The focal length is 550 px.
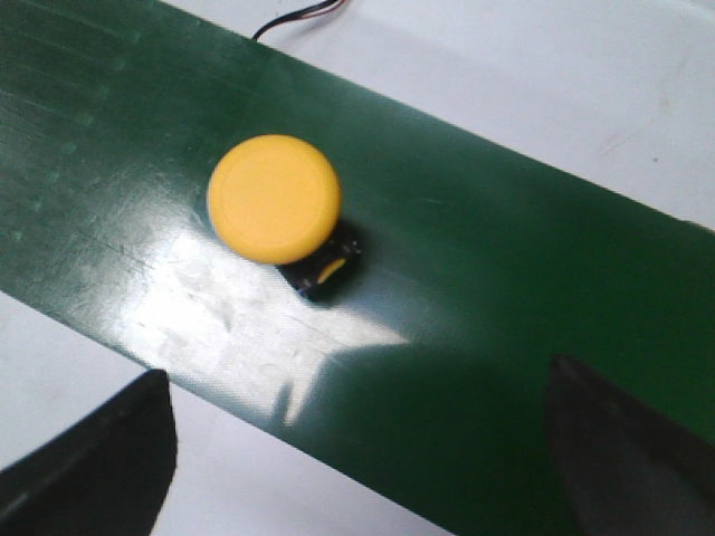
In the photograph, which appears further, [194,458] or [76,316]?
[194,458]

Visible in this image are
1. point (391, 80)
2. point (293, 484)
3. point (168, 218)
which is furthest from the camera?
point (391, 80)

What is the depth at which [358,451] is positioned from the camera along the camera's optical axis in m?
0.211

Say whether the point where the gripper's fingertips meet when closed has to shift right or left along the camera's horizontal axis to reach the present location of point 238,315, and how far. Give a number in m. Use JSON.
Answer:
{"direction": "left", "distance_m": 0.050}

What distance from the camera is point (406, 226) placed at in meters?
0.226

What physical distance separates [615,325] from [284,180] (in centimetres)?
14.3

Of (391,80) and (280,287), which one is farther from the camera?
(391,80)

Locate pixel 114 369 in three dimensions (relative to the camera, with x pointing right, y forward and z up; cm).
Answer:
(-12.6, 29.2, -6.0)

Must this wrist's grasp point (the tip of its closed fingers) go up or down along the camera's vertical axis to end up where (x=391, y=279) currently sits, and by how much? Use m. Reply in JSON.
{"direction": "up", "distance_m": 0.022}

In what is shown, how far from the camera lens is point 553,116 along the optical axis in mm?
303

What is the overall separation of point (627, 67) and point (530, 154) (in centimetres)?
7.6

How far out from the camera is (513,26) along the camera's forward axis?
1.040 feet

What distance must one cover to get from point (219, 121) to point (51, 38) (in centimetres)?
9.0

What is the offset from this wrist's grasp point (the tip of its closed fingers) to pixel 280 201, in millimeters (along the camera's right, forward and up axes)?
(-24, 39, 47)

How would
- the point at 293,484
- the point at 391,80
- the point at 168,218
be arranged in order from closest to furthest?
the point at 168,218
the point at 293,484
the point at 391,80

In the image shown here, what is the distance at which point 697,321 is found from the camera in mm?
214

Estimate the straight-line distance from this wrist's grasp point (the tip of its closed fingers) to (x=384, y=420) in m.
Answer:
0.101

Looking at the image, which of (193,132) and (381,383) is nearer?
(381,383)

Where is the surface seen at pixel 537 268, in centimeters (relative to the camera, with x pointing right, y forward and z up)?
(7.3, 22.0, -0.5)

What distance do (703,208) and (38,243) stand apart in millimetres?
318

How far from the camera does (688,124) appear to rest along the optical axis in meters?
0.299

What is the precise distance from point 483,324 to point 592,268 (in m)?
0.049

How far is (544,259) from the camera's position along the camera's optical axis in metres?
0.221

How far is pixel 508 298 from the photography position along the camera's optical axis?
0.219 m

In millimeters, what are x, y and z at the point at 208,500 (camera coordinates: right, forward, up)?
(-73, 277, -123)

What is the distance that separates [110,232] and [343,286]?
3.95 inches

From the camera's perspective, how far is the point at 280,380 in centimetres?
21.7
